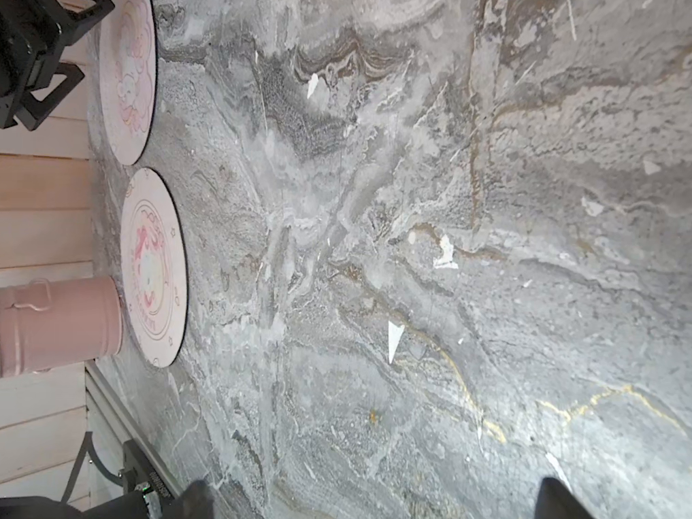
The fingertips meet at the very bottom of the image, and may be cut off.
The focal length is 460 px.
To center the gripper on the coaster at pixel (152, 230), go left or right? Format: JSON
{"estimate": "left"}
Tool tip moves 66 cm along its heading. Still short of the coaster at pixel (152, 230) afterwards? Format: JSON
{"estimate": false}
